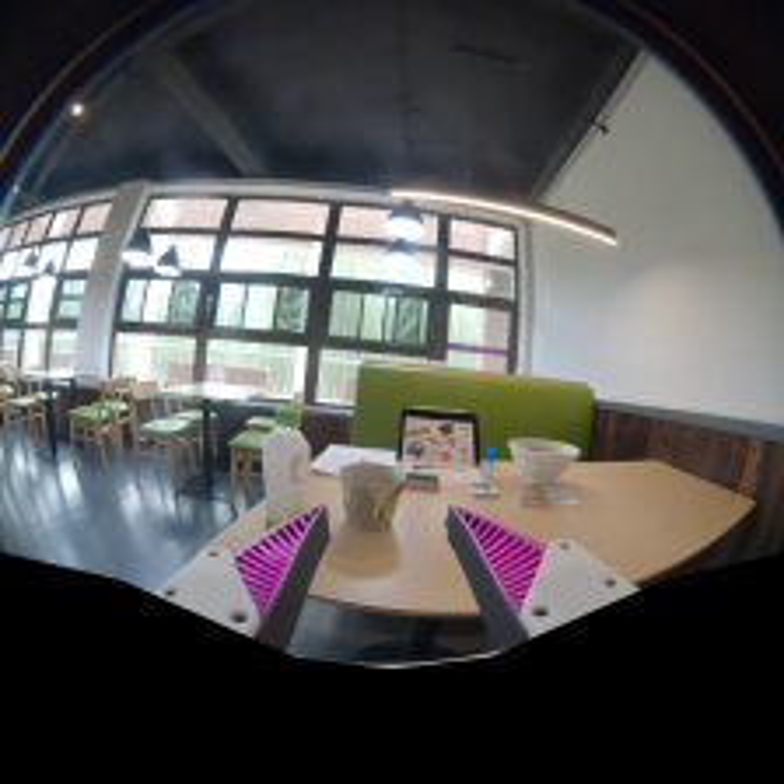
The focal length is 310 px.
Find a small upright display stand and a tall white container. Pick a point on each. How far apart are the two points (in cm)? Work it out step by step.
Small upright display stand: pixel (439, 442), depth ≈ 90.7 cm
Tall white container: pixel (285, 467), depth ≈ 33.6 cm
Difference in the image plane ≈ 27.4 cm
Depth difference = 90.7 − 33.6 = 57.1 cm
Straight-line distance = √(difference in the image plane² + depth difference²) = √(27.4² + 57.1²) = 63.3 cm
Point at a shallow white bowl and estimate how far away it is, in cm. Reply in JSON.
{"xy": [544, 456], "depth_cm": 63.4}
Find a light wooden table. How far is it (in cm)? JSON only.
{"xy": [631, 526], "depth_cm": 39.7}
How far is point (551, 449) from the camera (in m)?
0.777
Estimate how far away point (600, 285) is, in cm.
172.2
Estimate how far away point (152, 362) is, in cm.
285.2
